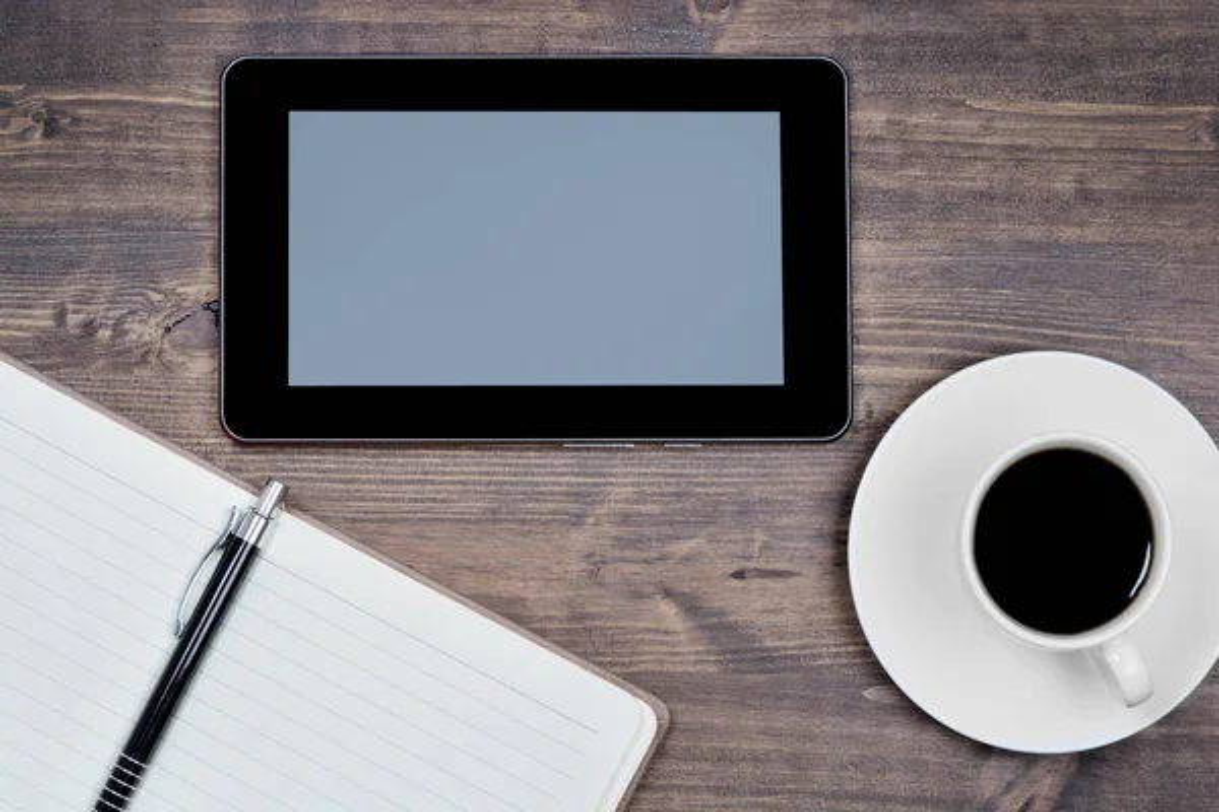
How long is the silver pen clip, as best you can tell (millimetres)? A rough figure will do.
Probably 44 mm.
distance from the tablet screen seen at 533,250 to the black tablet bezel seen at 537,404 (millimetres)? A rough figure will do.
49 mm or so.
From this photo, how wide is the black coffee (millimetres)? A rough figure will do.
Something like 55 mm.
